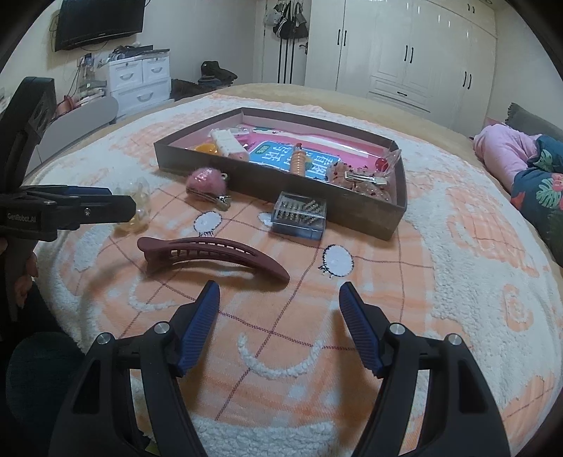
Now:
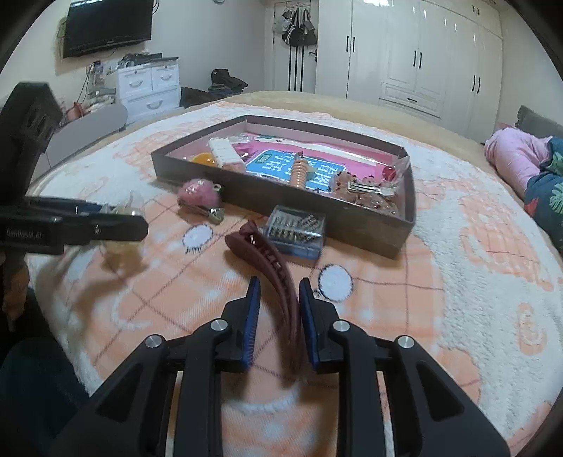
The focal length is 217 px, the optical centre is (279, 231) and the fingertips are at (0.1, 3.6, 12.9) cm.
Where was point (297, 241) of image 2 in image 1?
[301, 223]
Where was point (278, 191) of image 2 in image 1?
[282, 179]
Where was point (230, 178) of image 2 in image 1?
[236, 167]
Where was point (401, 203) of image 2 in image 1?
[393, 191]
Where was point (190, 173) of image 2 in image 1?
[195, 162]
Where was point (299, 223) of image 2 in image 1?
[304, 207]
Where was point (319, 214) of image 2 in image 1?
[320, 199]
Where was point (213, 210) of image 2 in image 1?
[221, 197]
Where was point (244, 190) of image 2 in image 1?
[249, 178]
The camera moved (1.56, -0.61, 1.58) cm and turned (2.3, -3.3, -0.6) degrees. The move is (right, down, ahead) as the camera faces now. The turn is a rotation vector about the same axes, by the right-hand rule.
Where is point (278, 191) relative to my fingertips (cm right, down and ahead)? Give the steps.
Same point in image 1: (282, 179)
Lens distortion: small
With the camera's turn undone = (282, 179) rotated by (-2.3, 3.3, 0.6) degrees = (295, 188)
Disparity in x = 295 − 278 = 17 px
Pixels from centre = 295 − 279 = 16 px
Depth = (focal length × move right − pixels from centre × move ahead) ÷ disparity = (217 × 1.56 − 16 × 1.58) ÷ 17 = (338.52 − 25.28) ÷ 17 = 313.24 ÷ 17 = 18.4 cm
Right of the camera = (x − centre x) × depth ÷ focal length = (278 − 279) × 18.4 ÷ 217 = -0.1 cm
Down from the camera = (y − centre y) × depth ÷ focal length = (191 − 231) × 18.4 ÷ 217 = -3.4 cm
Offset = (right, down, depth) − fingertips = (-0.1, -3.4, 18.4) − (0.1, 3.6, 12.9) = (-0.2, -7.0, 5.5) cm
Between the fingers? no
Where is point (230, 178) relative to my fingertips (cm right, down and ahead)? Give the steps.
Same point in image 1: (236, 167)
Lens distortion: small
With the camera's turn undone = (236, 167) rotated by (-2.3, 3.3, 0.6) degrees = (250, 177)
Disparity in x = 250 − 230 = 20 px
Pixels from centre = 250 − 279 = -29 px
Depth = (focal length × move right − pixels from centre × move ahead) ÷ disparity = (217 × 1.56 − (-29) × 1.58) ÷ 20 = (338.52 − (-45.82)) ÷ 20 = 384.34 ÷ 20 = 19.2 cm
Right of the camera ≈ -4.5 cm
Down from the camera ≈ -4.9 cm
Offset = (right, down, depth) − fingertips = (-4.5, -4.9, 19.2) − (0.1, 3.6, 12.9) = (-4.6, -8.5, 6.3) cm
Between the fingers? no
